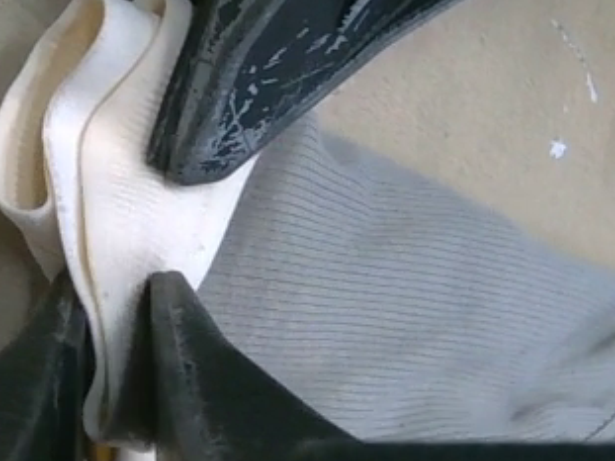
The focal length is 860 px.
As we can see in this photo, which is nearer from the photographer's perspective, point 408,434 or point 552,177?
point 408,434

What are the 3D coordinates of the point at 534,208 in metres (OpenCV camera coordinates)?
(0.059, -0.006, 0.246)

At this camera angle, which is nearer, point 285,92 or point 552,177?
point 285,92

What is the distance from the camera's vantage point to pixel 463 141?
22.2 cm

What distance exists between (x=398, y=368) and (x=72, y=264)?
0.10 metres

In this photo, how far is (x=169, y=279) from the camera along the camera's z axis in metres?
0.14

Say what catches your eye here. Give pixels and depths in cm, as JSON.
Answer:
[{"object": "grey fabric", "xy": [422, 285], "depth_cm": 21.1}]

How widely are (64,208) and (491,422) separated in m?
0.15

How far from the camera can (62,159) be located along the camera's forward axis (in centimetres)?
13.0

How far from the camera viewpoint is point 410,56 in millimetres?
207

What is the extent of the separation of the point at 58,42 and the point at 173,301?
0.05m

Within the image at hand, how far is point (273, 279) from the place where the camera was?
179mm

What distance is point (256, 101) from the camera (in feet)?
0.44

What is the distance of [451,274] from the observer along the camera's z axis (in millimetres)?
217

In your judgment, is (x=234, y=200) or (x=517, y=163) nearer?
(x=234, y=200)

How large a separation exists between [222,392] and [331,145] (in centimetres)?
10.5

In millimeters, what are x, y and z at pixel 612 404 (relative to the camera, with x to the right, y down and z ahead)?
(85, 50, 271)

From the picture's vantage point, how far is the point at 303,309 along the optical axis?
0.610 ft
